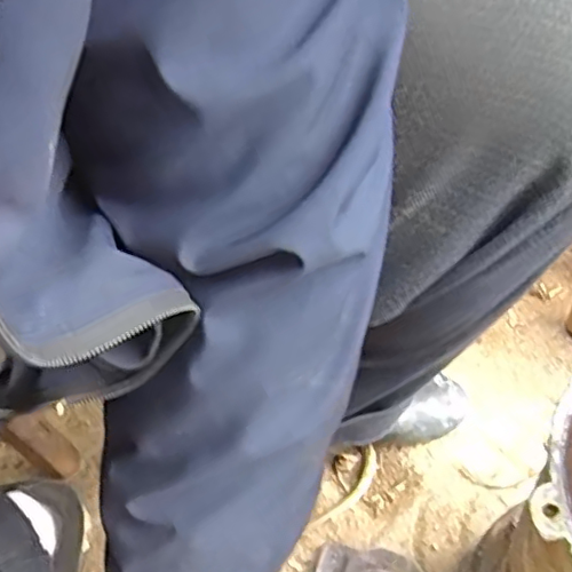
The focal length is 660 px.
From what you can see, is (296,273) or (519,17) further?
(519,17)

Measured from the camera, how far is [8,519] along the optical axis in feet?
1.656

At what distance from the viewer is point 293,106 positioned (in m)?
0.209

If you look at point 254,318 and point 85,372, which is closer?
point 254,318

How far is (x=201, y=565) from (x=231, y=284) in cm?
14.5

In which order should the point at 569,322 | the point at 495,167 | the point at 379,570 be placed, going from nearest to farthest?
the point at 495,167
the point at 379,570
the point at 569,322

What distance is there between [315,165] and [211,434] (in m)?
0.114

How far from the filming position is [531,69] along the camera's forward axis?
0.826 feet

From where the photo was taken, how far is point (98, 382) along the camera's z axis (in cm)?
29.1

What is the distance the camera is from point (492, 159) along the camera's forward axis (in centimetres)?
26.6

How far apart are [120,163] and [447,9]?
145 millimetres

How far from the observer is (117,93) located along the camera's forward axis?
0.674 feet

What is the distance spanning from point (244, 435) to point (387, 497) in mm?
394

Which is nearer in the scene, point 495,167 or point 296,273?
point 296,273

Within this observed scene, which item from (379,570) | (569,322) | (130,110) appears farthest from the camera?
(569,322)

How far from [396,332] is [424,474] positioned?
1.035 feet

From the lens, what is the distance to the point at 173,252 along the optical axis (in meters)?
0.231

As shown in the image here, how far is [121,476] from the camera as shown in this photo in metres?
0.304

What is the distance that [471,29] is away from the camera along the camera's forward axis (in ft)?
0.864

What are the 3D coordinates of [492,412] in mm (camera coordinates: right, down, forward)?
(213, 131, 653)

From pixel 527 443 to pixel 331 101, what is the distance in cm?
51.5

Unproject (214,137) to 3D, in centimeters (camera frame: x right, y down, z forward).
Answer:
(-2.1, -4.4, 20.7)

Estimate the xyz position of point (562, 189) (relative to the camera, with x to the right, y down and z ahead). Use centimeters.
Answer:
(11.5, -4.0, 26.5)
